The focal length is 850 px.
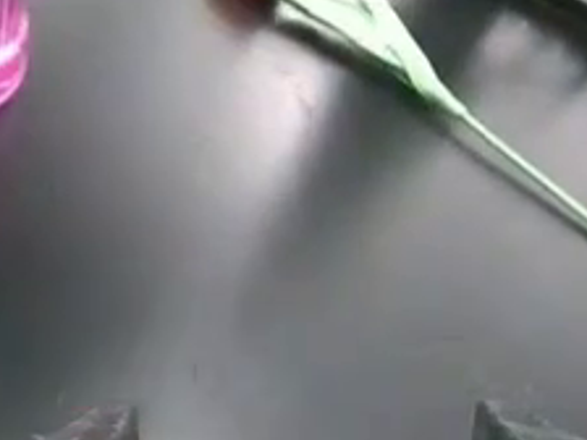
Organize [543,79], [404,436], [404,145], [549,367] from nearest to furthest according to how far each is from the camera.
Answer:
1. [404,436]
2. [549,367]
3. [404,145]
4. [543,79]

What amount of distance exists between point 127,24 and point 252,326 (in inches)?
6.03

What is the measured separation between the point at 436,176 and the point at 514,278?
5.8 cm

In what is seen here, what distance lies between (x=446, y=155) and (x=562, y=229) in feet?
0.21

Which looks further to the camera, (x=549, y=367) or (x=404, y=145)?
(x=404, y=145)

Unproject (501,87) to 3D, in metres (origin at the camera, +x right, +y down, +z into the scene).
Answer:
(0.108, -0.068, 0.459)

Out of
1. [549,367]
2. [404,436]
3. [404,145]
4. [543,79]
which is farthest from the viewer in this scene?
[543,79]

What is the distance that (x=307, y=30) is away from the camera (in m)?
0.42

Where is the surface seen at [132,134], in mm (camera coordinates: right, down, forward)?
(-63, -32, 329)

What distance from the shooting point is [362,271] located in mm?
333

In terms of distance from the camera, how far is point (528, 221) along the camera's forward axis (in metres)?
0.40

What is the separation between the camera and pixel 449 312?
33.7 cm

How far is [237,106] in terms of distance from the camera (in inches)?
14.38

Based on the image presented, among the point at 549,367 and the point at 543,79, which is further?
the point at 543,79

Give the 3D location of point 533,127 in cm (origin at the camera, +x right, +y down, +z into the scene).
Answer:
(12.1, -4.6, 44.7)

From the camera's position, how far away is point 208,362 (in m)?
0.28

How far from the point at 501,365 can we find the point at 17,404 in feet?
0.61

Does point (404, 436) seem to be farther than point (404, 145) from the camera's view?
No

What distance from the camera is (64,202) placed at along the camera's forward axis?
295 mm

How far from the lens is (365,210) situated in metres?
0.36

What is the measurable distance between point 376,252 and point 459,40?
0.18 m

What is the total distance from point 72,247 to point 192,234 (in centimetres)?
4.6

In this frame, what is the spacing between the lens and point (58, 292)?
0.27m
